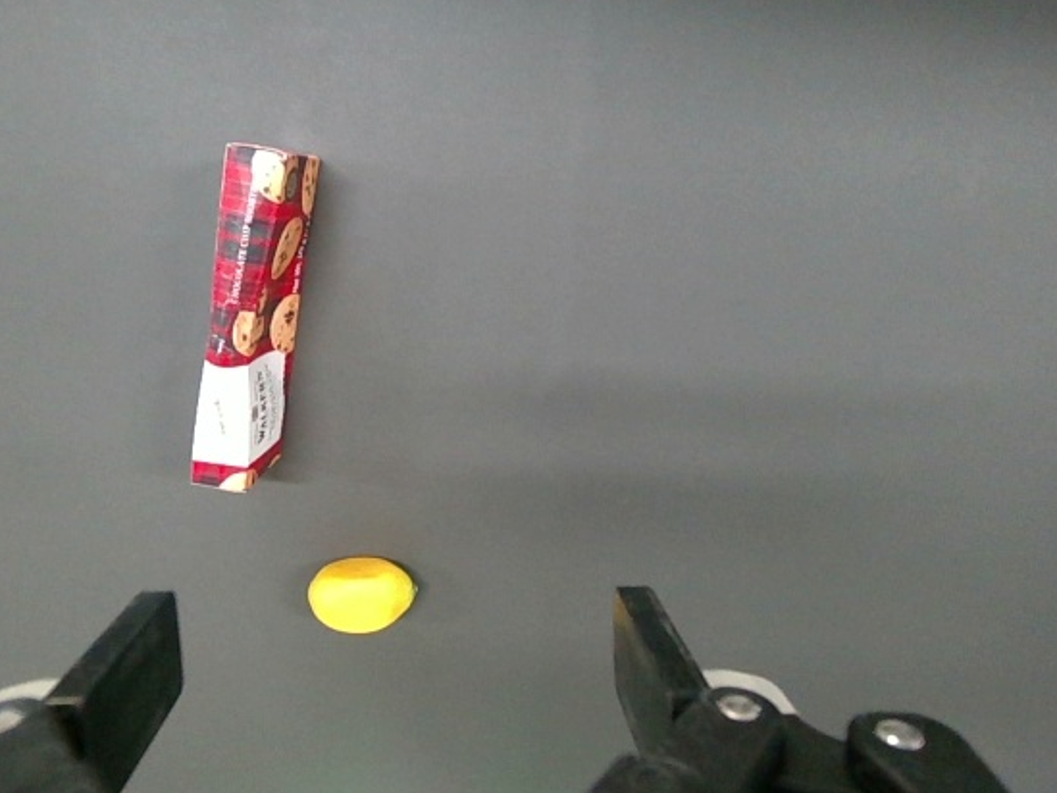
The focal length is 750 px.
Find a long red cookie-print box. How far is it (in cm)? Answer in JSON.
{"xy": [268, 193], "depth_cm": 47.6}
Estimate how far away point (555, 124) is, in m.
0.544
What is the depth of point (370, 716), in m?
0.638
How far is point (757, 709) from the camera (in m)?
0.097
